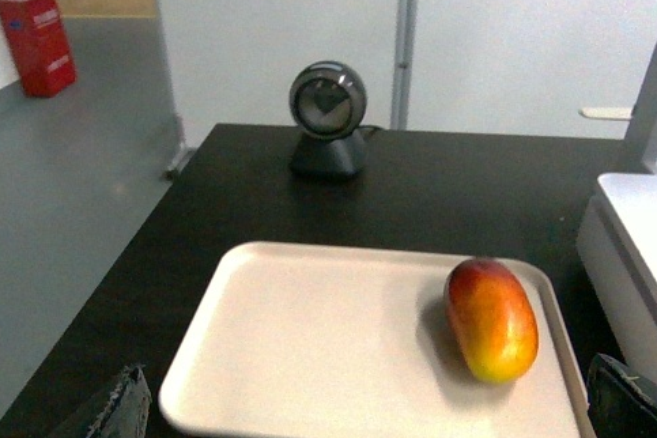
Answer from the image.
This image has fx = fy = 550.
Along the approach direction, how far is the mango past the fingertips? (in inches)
Approx. 9.1 inches.
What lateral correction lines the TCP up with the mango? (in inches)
Right 4.6 inches.
